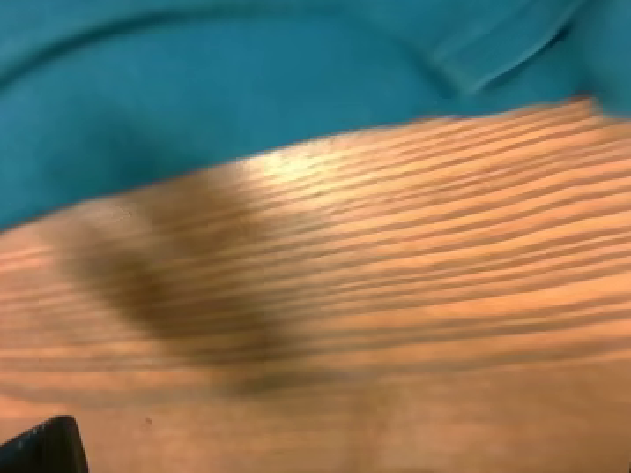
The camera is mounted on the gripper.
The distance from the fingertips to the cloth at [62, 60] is 14 inches.
